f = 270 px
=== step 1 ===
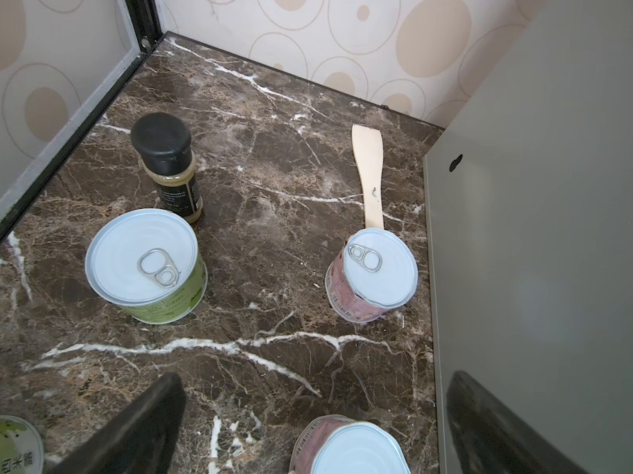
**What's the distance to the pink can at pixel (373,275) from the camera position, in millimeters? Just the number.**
244

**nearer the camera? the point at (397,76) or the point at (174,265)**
point at (174,265)

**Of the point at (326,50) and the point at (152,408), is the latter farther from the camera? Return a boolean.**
false

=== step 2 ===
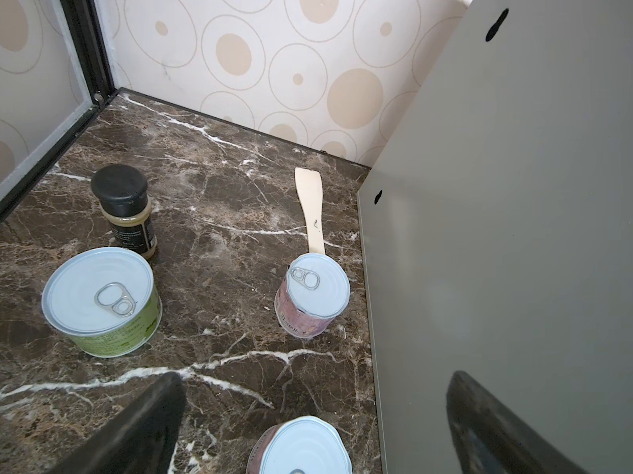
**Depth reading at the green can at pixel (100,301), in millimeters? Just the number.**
216

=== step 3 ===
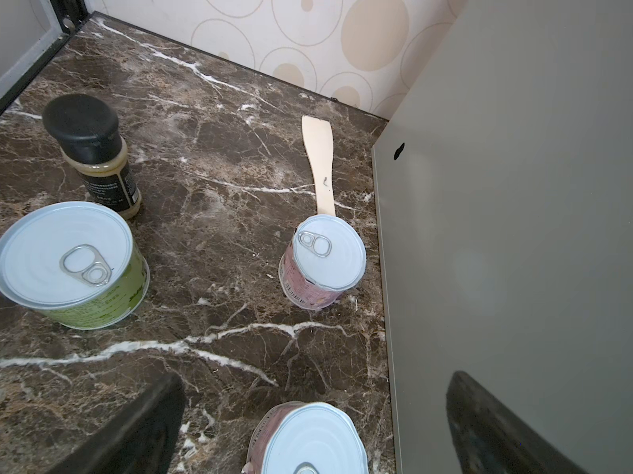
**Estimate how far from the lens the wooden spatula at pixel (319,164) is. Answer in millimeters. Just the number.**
384

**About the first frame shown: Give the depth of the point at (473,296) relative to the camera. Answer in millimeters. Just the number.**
255

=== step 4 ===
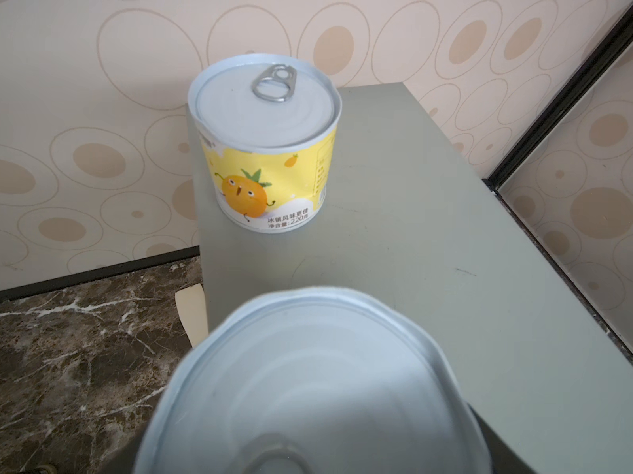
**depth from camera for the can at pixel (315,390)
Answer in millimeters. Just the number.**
77

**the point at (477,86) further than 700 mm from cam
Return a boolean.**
false

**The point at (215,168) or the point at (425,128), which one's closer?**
point at (215,168)

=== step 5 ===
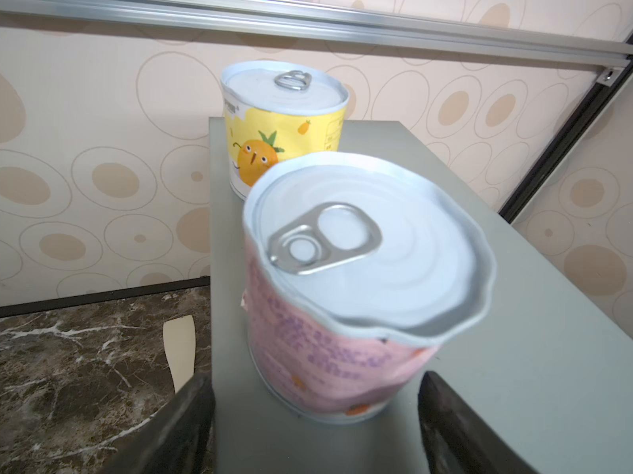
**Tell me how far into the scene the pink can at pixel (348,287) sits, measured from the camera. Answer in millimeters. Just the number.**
64

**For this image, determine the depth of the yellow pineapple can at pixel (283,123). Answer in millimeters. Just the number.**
136

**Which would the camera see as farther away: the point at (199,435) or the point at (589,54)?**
point at (589,54)

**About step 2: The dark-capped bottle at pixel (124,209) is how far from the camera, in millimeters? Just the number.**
234

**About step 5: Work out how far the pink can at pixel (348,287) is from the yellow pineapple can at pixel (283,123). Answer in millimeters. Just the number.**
100

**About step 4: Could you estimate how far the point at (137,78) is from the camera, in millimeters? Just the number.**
309

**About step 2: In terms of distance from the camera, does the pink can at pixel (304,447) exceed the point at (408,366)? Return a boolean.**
false

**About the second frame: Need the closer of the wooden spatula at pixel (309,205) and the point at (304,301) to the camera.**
point at (304,301)

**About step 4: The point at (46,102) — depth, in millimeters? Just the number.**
298

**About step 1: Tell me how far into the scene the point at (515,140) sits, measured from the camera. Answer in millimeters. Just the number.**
251

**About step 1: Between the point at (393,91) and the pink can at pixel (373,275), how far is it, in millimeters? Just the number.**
368

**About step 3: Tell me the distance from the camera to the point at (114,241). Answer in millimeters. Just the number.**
193

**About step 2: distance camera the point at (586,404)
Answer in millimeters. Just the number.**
136

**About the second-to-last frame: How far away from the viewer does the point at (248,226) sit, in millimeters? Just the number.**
163

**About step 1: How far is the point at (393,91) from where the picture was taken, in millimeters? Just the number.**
473

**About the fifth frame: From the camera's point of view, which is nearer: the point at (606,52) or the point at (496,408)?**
point at (496,408)

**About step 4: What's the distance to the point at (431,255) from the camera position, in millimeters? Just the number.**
169

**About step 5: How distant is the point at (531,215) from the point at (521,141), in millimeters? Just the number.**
210

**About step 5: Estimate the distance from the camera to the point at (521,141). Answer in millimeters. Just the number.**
591

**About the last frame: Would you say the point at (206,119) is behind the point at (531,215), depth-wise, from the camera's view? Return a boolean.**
false

